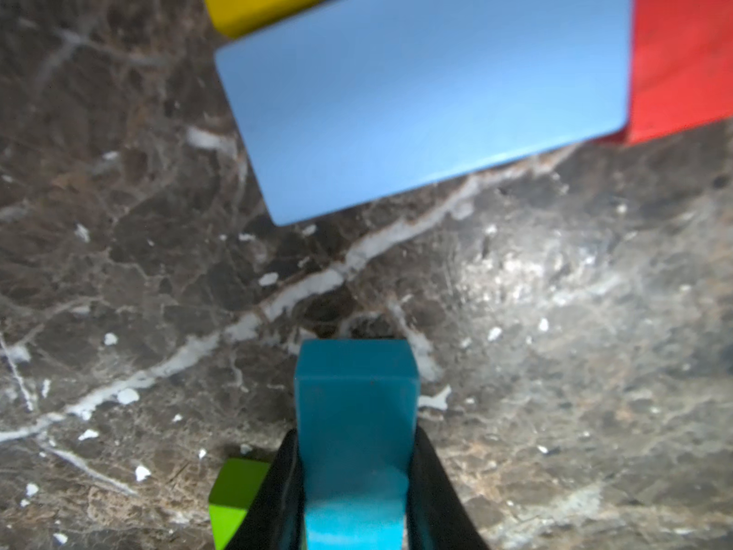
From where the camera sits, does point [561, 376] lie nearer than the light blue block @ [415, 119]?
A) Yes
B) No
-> B)
